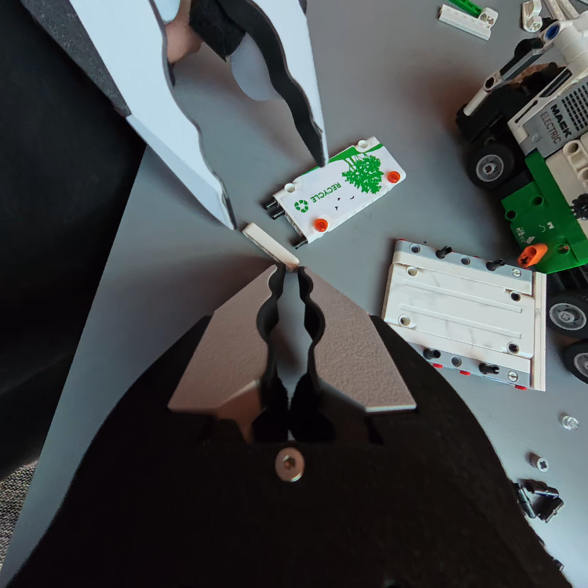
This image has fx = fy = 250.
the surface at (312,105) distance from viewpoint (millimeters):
132
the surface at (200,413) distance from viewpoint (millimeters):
63
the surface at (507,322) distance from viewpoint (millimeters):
149
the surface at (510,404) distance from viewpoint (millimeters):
154
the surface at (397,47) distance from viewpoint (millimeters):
207
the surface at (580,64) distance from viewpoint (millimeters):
119
